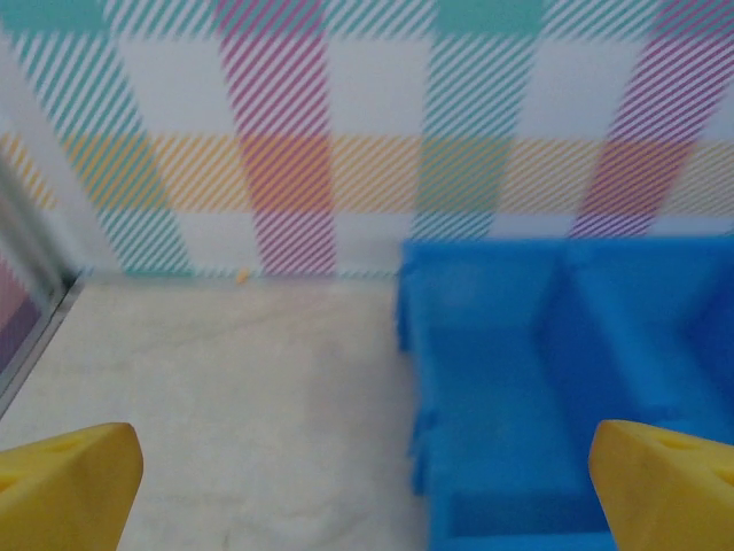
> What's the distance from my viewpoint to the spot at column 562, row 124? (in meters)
Roughly 0.415m from the viewpoint.
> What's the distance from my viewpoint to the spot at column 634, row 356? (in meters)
Roughly 0.312m from the viewpoint.
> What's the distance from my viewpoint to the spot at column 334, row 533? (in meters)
Roughly 0.333m from the viewpoint.
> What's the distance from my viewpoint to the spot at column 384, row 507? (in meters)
Roughly 0.346m from the viewpoint.
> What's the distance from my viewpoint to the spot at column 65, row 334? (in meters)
Roughly 0.464m from the viewpoint.
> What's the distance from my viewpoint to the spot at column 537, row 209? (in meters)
Roughly 0.480m from the viewpoint.
